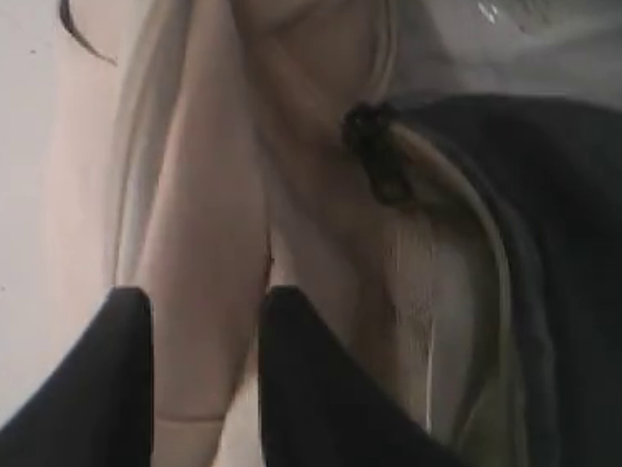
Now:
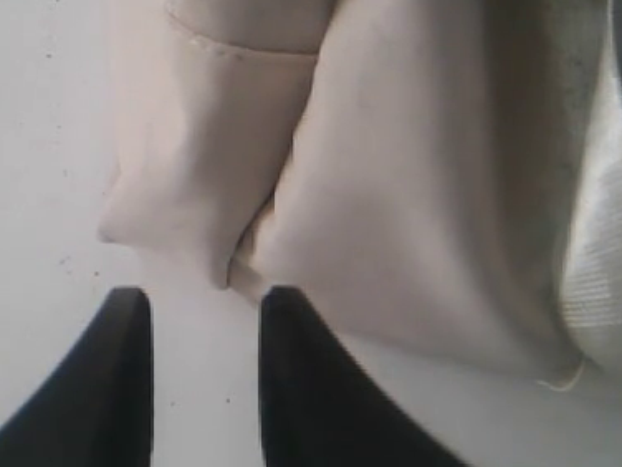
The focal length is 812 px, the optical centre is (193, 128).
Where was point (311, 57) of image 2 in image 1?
[218, 424]
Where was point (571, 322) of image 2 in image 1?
out of view
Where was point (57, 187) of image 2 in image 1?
out of view
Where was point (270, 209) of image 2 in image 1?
out of view
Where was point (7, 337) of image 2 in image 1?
out of view
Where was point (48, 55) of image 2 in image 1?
out of view
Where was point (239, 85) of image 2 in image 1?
[162, 445]
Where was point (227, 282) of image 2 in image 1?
out of view
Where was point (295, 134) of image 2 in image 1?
out of view
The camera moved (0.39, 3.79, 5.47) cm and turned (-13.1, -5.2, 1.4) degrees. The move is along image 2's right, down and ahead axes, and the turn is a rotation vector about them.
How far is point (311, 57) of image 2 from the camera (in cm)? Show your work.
Match in image 1: (218, 424)
Lens distortion: small
Without the rotation = (218, 424) rotated by (13.1, 5.2, -1.4) degrees = (294, 226)
Shift in y = 226 − 57 = 169 px
Pixels from centre = 226 − 128 = 98 px
Depth = (focal length × move down − pixels from centre × move ahead) ÷ shift = (812 × 3.79 − 98 × 5.47) ÷ 169 = (3077.48 − 536.06) ÷ 169 = 2541.42 ÷ 169 = 15.0 cm
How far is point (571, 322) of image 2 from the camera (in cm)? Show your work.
Match in image 1: out of view, so can't triangulate
Depth by eye ≈ 14.4 cm
